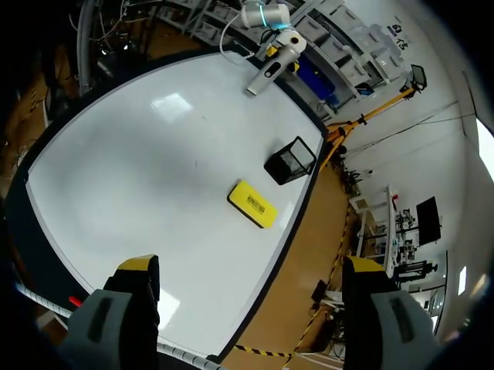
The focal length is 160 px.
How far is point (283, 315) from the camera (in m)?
1.119
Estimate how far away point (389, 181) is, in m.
2.129
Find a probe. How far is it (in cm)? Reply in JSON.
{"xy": [266, 68], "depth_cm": 33.9}
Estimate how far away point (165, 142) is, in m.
0.294
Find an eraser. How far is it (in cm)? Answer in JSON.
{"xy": [253, 203], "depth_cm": 33.6}
